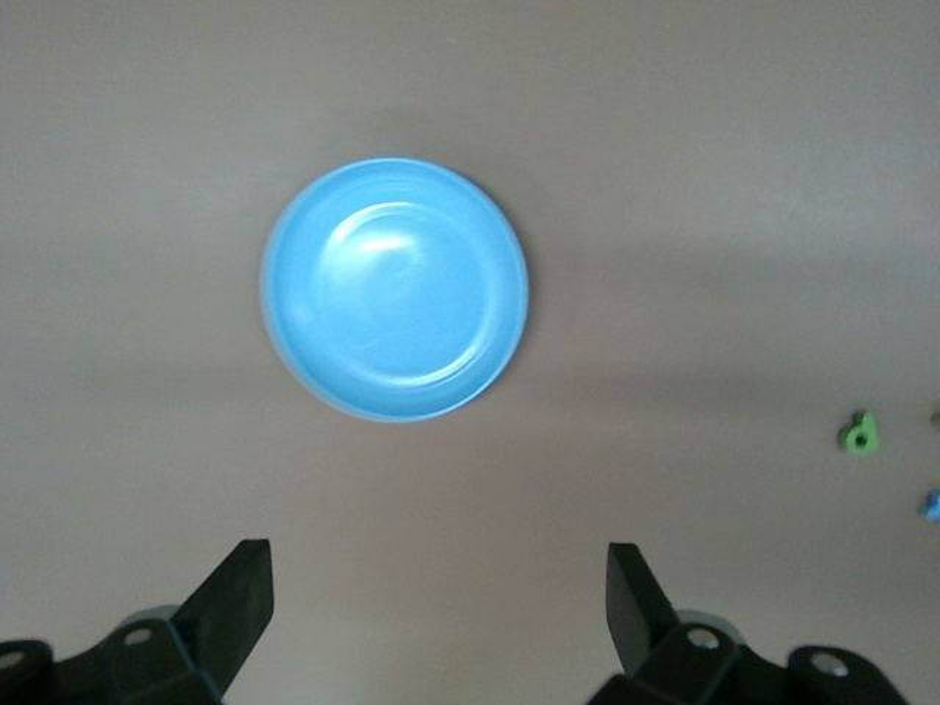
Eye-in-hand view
The width across the blue plate works out to 0.201 m.
The z-distance from the camera to the blue plate is 0.449 m.
